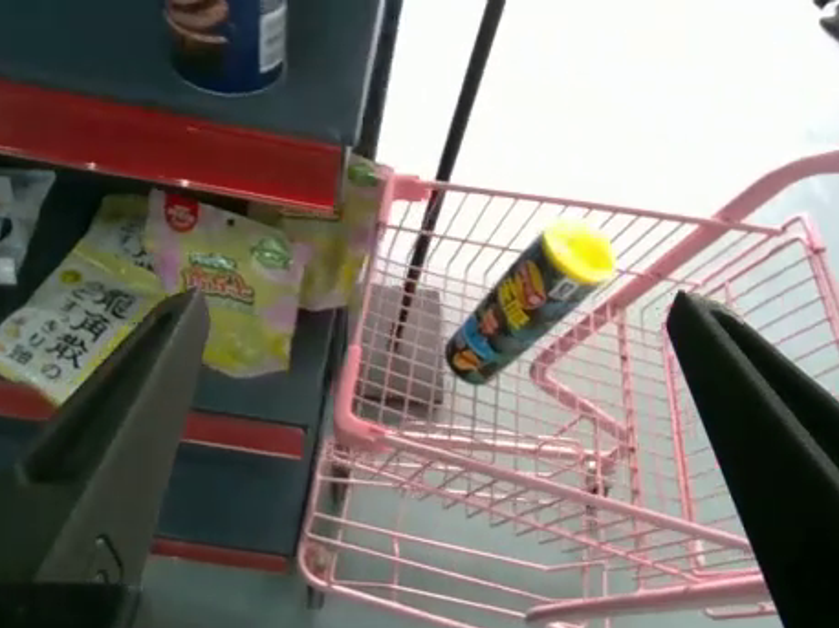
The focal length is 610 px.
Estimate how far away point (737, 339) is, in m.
0.106
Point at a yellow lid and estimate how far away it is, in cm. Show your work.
Pixel: (577, 248)
Edge pixels: (553, 224), (607, 278)
Apparent size = sqrt((607 - 553)^2 + (278 - 224)^2) = 76 px
Real size ≈ 6.4 cm
Distance = focal length * real size / apparent size = 610 * 6.4 / 76 = 51.4 cm
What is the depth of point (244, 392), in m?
0.705
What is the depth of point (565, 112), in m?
2.095
